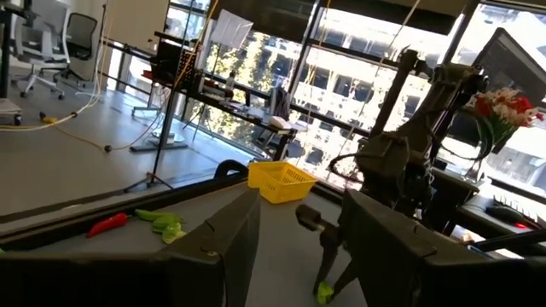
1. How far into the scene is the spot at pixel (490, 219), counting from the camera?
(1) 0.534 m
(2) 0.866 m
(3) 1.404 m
2
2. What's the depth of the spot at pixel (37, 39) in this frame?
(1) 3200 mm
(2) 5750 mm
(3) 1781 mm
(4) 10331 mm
1
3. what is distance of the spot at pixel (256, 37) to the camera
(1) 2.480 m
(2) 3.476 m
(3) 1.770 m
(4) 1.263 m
2
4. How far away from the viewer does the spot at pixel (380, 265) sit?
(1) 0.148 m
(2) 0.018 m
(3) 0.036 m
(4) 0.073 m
4
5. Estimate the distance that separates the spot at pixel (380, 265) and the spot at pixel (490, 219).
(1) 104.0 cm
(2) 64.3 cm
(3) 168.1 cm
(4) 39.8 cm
1
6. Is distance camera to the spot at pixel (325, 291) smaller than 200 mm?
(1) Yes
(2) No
2
